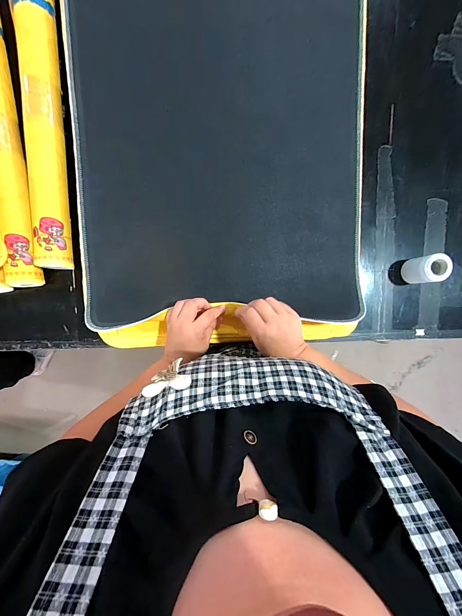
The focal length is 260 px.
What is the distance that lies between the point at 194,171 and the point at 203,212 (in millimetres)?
77

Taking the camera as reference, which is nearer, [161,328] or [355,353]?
[161,328]

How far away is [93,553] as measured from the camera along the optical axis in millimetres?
146

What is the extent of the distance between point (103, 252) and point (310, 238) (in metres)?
0.38

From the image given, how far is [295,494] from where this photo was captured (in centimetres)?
18.2

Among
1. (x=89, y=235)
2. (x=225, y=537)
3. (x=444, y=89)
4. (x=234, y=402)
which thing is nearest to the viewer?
(x=225, y=537)

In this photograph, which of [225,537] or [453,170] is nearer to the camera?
[225,537]

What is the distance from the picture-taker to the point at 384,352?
1.39 meters

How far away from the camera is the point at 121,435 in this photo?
0.692 feet

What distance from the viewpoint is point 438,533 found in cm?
16.7

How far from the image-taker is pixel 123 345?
48.7 centimetres

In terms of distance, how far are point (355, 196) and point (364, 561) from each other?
50.4cm

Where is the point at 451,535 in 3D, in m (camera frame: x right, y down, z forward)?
(0.143, 0.149, 0.166)

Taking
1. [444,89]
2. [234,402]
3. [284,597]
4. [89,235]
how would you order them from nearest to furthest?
[284,597]
[234,402]
[89,235]
[444,89]

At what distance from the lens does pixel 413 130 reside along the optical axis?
1.770 feet

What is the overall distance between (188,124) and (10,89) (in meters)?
0.32

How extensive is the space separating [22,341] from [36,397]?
120.9 cm

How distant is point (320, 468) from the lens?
19.7cm

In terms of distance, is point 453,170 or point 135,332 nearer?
point 135,332

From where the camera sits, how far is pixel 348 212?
485 mm

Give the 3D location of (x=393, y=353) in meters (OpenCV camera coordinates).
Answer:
(0.839, 0.243, 1.383)

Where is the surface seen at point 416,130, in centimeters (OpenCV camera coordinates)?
(35.1, -33.7, 54.0)

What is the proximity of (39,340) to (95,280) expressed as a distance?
0.623 ft
